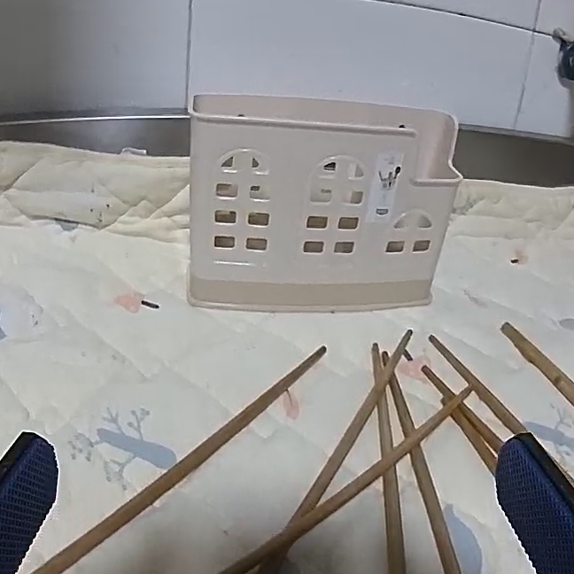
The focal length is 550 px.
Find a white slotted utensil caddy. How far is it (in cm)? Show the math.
Pixel: (322, 205)
Endpoints: (190, 201), (452, 206)
Apparent size = √((452 - 190)² + (206 - 201)²) = 262 px
Actual size ≈ 18.6 cm
Distance = focal length × actual size / apparent size = 550 × 18.6 / 262 = 39.0 cm
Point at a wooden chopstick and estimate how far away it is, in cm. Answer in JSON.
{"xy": [140, 501], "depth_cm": 24.7}
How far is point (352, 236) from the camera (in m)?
0.375
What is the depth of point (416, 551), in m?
0.236
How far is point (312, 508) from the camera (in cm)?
25.7
